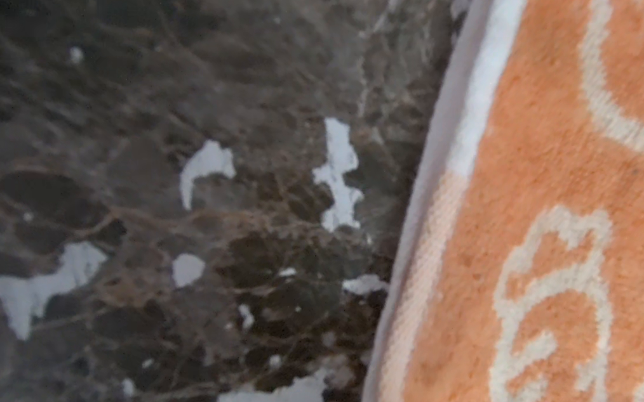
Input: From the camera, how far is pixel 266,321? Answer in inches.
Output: Looks like 3.6 in.
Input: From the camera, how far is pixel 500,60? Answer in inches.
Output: Looks like 3.2 in.
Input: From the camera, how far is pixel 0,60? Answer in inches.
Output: Looks like 3.1 in.
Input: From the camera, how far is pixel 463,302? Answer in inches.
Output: Looks like 3.6 in.
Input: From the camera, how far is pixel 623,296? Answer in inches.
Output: Looks like 3.8 in.
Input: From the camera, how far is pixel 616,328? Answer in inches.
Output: Looks like 3.8 in.
